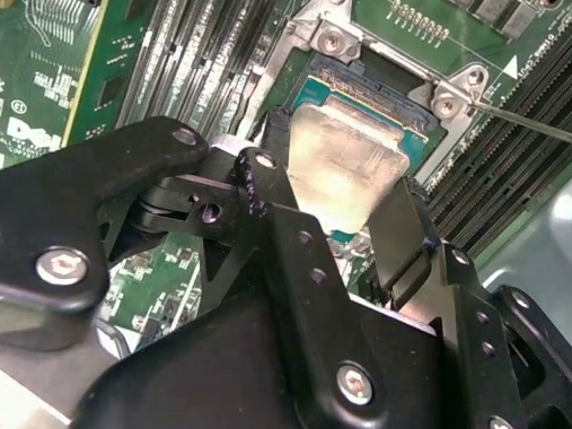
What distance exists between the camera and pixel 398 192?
147mm

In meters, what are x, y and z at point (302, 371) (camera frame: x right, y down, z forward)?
(0.002, 0.022, 0.063)

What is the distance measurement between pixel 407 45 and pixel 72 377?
13.4 cm

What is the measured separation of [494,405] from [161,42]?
13.6 cm

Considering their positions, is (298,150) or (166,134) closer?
(166,134)

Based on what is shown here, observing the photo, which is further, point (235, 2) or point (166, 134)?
point (235, 2)

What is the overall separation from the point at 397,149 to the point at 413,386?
8.5 centimetres

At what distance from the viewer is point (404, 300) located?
0.120 metres

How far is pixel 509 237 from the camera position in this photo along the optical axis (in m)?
0.190

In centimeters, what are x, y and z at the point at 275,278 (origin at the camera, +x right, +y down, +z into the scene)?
(-0.2, 1.1, 7.8)

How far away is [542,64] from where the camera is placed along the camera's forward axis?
0.147 meters

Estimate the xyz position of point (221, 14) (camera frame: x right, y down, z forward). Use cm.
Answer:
(-2.0, -6.4, 14.0)

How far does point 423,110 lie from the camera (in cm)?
15.5

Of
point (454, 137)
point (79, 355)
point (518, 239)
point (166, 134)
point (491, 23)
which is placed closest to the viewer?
point (79, 355)

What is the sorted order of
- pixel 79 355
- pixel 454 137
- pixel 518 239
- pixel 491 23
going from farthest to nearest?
1. pixel 518 239
2. pixel 454 137
3. pixel 491 23
4. pixel 79 355

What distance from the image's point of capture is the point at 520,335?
10.3cm

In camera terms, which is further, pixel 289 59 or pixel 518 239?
pixel 518 239

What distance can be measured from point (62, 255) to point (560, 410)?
0.321ft

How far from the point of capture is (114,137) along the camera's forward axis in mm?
93

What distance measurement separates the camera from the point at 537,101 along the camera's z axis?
0.503 ft

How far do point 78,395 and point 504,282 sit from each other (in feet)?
0.587

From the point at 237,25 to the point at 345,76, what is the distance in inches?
1.53

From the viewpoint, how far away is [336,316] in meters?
0.073
